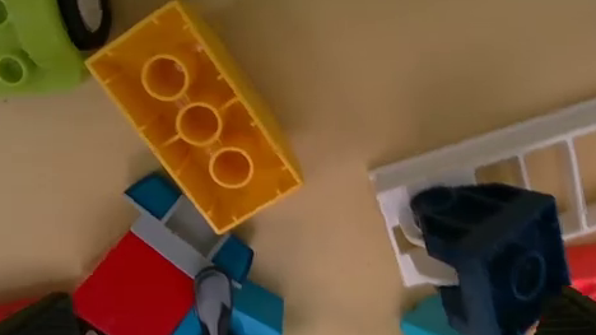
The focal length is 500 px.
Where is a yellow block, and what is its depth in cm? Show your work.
Pixel: (195, 122)
Edge pixels: (132, 27), (268, 202)
Size in pixels = sqrt((268 - 132)**2 + (202 - 27)**2) = 222 px
True size ~ 6.4 cm
Depth = focal length * true size / size in pixels = 500 * 6.4 / 222 = 14.4 cm
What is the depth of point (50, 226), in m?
0.180
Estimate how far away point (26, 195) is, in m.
0.176
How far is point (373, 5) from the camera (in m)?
0.159
